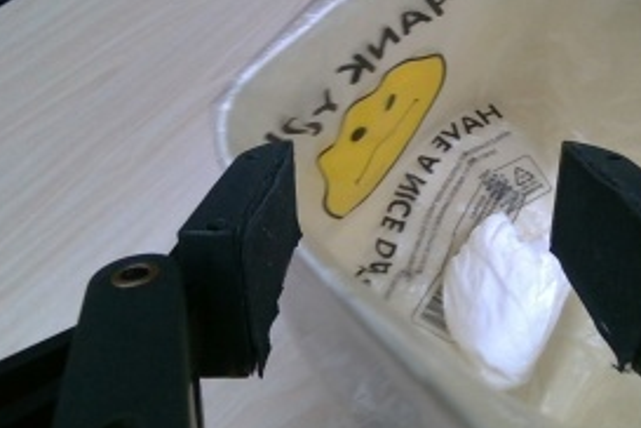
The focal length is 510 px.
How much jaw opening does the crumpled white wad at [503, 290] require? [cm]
Just about 5.7 cm.

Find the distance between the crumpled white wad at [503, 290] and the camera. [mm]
Depth: 256 mm.

